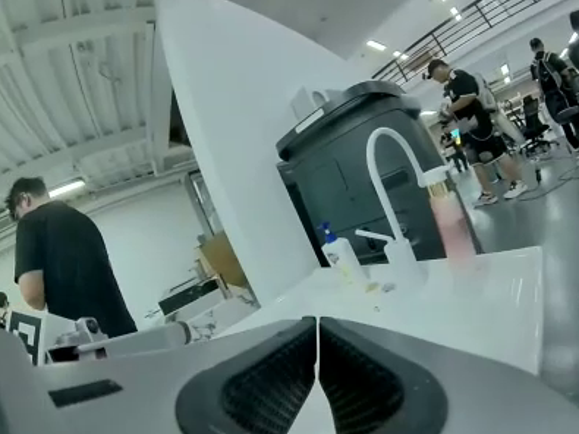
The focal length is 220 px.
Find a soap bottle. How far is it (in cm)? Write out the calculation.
Position in the image: (337, 251)
Endpoints: (324, 223), (355, 285)
Size in pixels = √((355 − 324)² + (285 − 223)²) = 69 px
True size ≈ 19.1 cm
Depth = focal length × true size / size in pixels = 220 × 19.1 / 69 = 60.9 cm
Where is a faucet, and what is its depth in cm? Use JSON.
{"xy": [399, 254], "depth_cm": 44.5}
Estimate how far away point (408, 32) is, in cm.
442.8
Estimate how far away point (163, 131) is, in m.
2.381
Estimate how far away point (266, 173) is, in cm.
86.4
